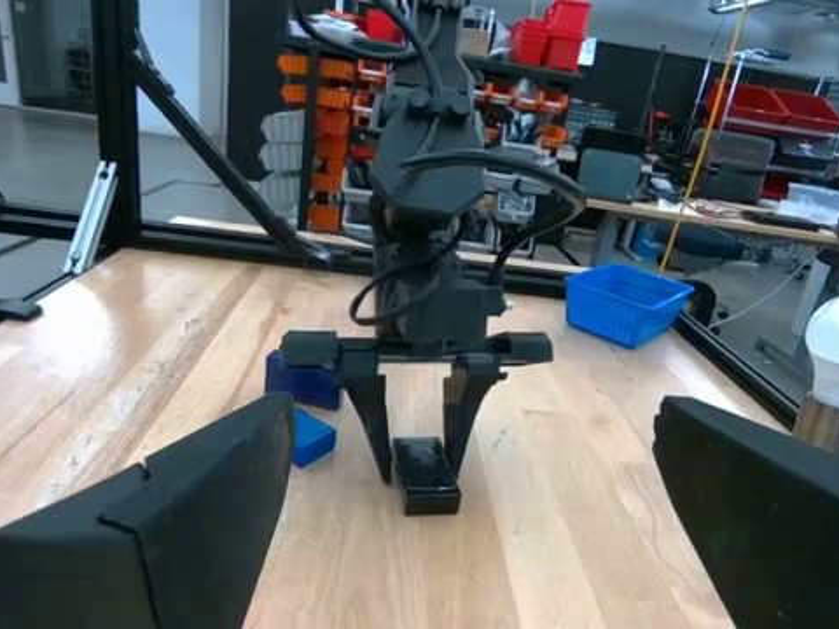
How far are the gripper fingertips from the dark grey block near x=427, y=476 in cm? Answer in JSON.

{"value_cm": 26.7}

